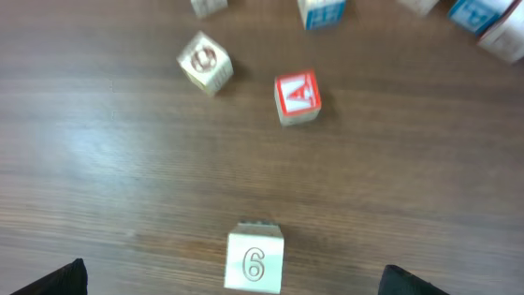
From the end effector fingertips to the cube at column 255, row 239 it is 0.073 metres.
